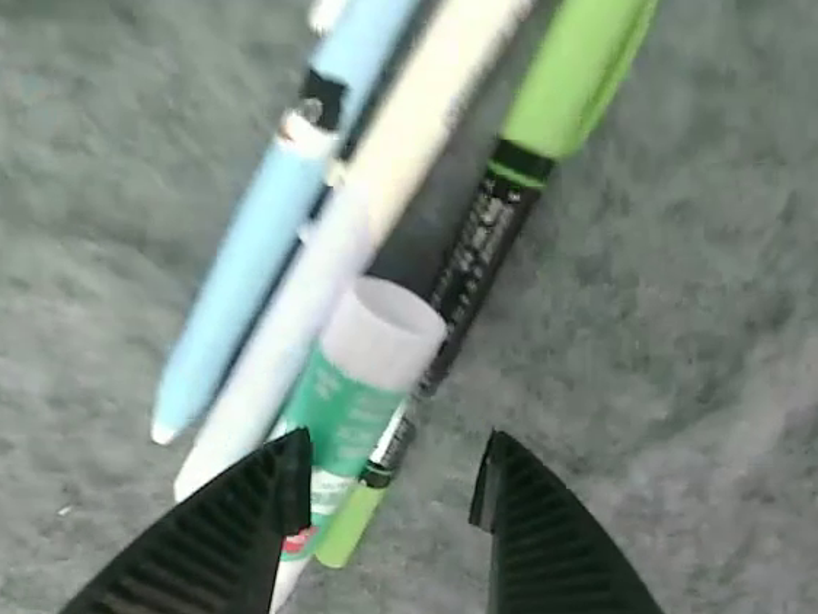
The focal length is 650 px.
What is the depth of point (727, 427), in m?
0.14
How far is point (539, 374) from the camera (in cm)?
14.0
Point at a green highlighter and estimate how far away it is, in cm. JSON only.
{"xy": [578, 69], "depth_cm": 10.9}
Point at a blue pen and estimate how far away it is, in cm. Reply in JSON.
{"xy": [351, 57], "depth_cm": 10.7}
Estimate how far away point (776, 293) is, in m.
0.13
